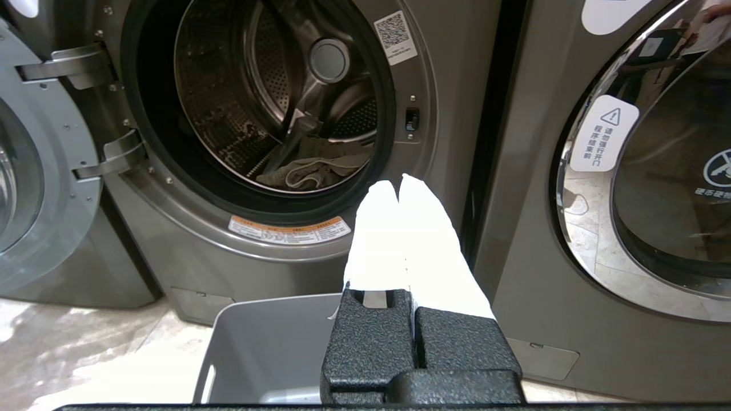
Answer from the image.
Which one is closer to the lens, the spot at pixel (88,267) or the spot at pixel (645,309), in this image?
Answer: spot at pixel (645,309)
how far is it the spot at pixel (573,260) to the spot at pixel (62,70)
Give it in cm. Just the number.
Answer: 82.5
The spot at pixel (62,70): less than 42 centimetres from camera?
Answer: no
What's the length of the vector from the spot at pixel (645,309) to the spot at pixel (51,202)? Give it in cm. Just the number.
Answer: 100.0
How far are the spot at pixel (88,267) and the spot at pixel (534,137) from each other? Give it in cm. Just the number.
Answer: 100.9
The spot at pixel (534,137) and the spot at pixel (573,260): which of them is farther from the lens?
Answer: spot at pixel (573,260)
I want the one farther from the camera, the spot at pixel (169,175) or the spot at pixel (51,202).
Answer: spot at pixel (169,175)
